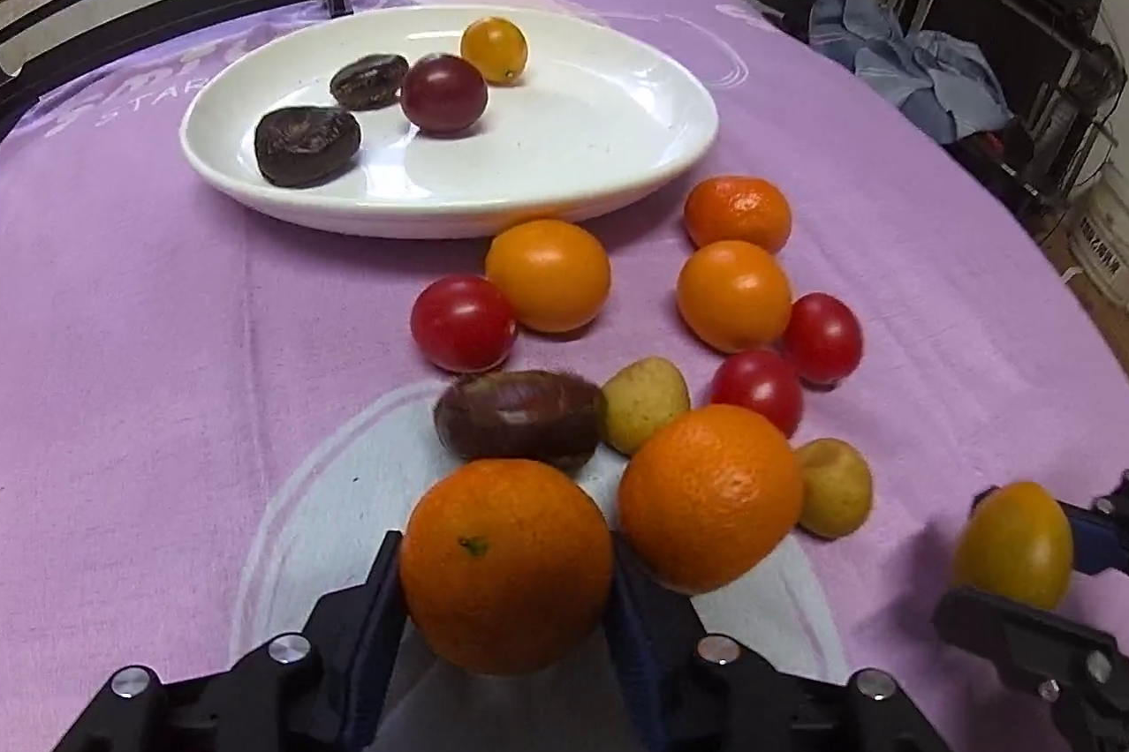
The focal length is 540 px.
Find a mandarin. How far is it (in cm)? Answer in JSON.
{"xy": [508, 566], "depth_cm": 9.4}
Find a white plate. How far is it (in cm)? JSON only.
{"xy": [599, 98], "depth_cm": 25.8}
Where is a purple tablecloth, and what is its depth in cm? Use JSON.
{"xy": [69, 363], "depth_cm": 15.6}
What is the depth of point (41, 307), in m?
0.17
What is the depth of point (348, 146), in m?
0.20
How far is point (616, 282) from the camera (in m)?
0.19
